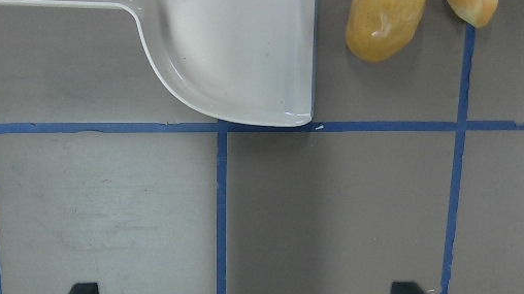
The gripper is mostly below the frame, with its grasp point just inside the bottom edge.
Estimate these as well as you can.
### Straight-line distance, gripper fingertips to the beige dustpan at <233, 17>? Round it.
35 cm

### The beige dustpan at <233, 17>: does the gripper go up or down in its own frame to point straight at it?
up

